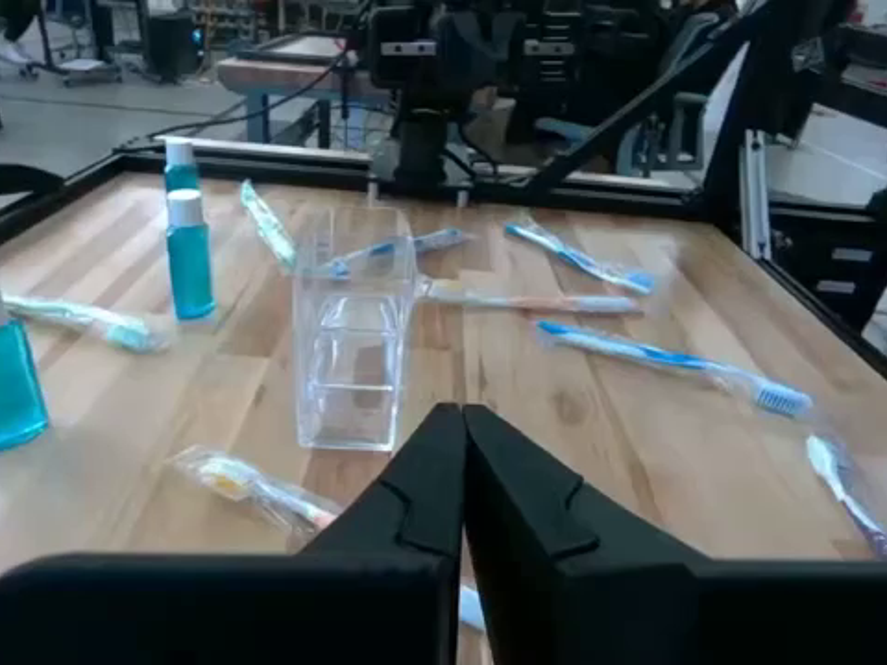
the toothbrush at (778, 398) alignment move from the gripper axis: right by 23.3 centimetres, down by 11.5 centimetres
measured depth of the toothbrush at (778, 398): 38.9 centimetres
